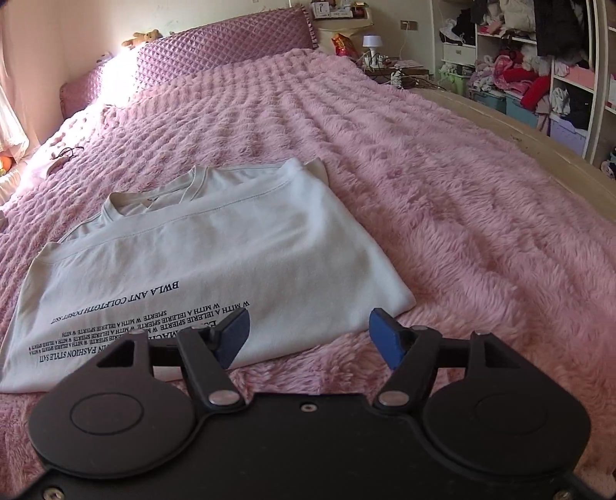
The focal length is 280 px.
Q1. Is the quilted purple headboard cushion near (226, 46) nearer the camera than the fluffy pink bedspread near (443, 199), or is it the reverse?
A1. fluffy pink bedspread

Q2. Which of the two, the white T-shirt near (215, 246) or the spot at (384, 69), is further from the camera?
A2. spot at (384, 69)

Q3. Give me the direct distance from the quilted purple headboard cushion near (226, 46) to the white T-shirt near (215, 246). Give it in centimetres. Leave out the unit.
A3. 189.3

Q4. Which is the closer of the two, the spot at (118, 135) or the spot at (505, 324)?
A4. spot at (505, 324)

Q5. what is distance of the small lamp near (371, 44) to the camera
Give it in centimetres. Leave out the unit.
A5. 122.2

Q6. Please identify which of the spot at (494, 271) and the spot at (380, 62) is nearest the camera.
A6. spot at (494, 271)

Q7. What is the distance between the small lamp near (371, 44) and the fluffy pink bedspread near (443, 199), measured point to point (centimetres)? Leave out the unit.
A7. 142.4

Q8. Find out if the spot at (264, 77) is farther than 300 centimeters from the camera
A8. No

